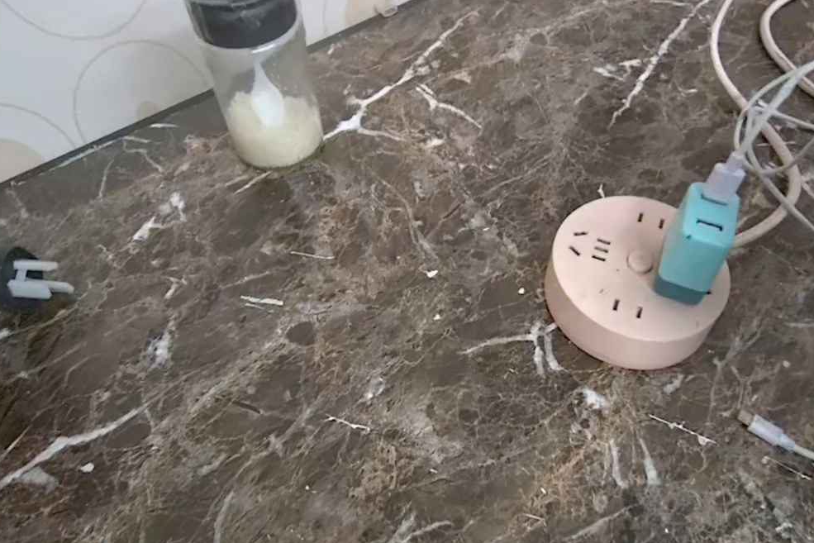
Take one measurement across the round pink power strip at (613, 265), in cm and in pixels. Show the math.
Real span ≈ 10.1 cm
Endpoints: (569, 217), (693, 351)
Span in pixels = sqrt((693 - 569)^2 + (351 - 217)^2) = 183 px
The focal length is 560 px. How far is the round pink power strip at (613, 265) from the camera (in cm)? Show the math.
Depth = focal length * real span / span in pixels = 560 * 10.1 / 183 = 30.9 cm
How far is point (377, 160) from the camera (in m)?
0.403
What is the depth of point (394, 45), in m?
0.482
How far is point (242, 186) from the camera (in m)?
0.387
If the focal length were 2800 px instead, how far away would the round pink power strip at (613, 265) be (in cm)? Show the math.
Depth = focal length * real span / span in pixels = 2800 * 10.1 / 183 = 154.5 cm
